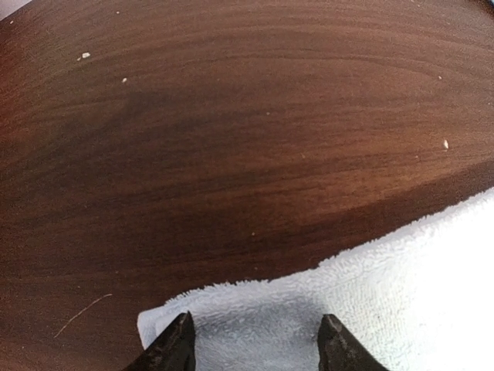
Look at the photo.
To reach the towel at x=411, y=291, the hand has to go right.
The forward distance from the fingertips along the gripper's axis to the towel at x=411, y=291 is 0.5 centimetres.
